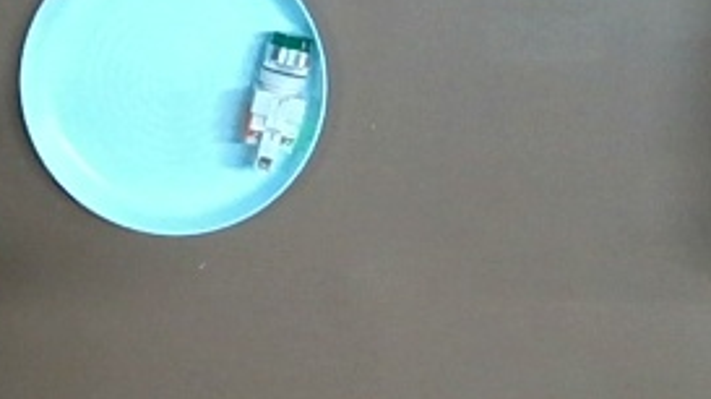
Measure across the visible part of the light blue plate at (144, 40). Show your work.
Real span ≈ 18.6 cm
Edges: (22, 83), (326, 83)
Apparent span = 326 - 22 = 304 px
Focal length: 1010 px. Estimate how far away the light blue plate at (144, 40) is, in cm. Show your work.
Distance from the camera = focal length × real span / apparent span = 1010 × 18.6 / 304 = 61.8 cm
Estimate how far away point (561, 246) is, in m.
0.637
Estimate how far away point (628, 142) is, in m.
0.623
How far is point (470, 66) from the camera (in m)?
0.618
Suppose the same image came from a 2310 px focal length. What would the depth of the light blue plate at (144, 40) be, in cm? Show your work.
Distance from the camera = focal length × real span / apparent span = 2310 × 18.6 / 304 = 141.3 cm
